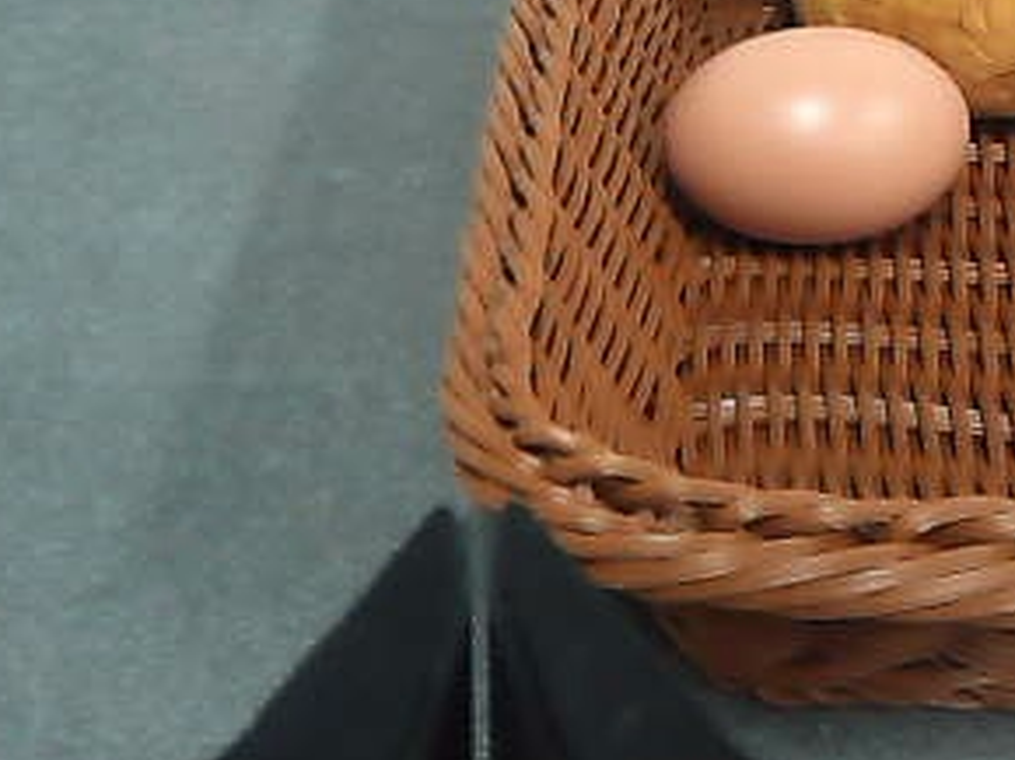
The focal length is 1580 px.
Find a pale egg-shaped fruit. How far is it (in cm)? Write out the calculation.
Location: (810, 134)
Endpoints: (663, 136), (967, 136)
Apparent size = 967 - 663 = 304 px
True size ≈ 5.8 cm
Distance from the camera = focal length × true size / apparent size = 1580 × 5.8 / 304 = 30.1 cm
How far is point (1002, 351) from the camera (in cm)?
29.5
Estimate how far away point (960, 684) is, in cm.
22.8
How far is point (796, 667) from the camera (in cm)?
22.7
